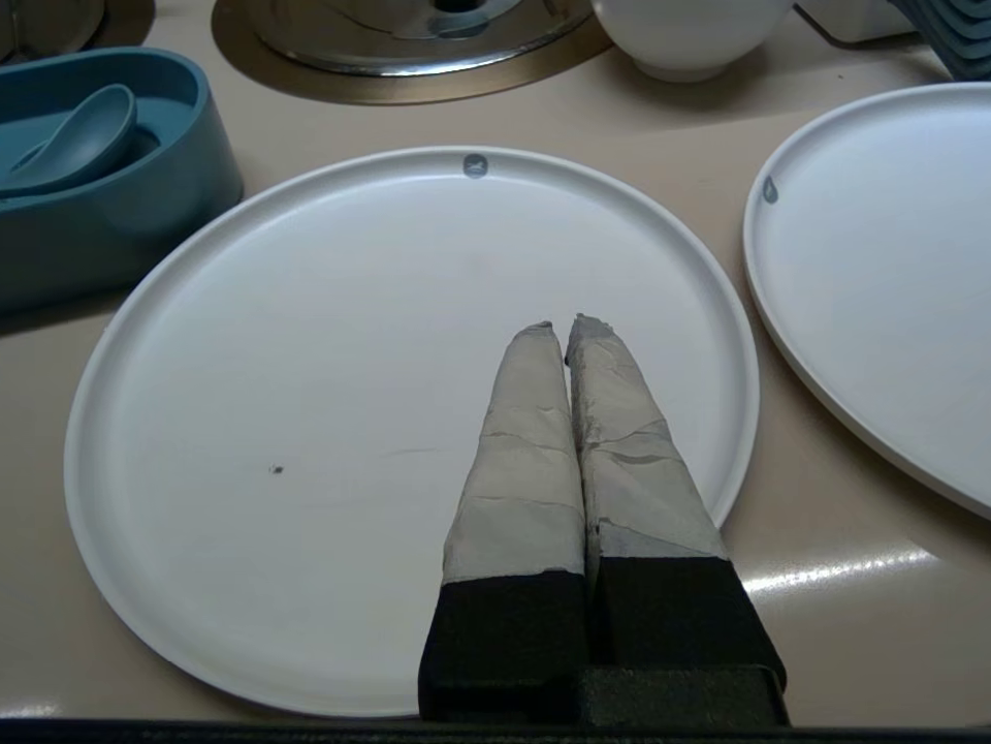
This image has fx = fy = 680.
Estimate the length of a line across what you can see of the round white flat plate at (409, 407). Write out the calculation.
Real size ≈ 23.7 cm
Opposite edges: (103, 597), (692, 233)
Size in the image = sqrt((692 - 103)^2 + (597 - 233)^2) = 692 px
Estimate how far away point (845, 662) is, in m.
0.184
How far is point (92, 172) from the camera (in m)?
0.285
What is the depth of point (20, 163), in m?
0.312
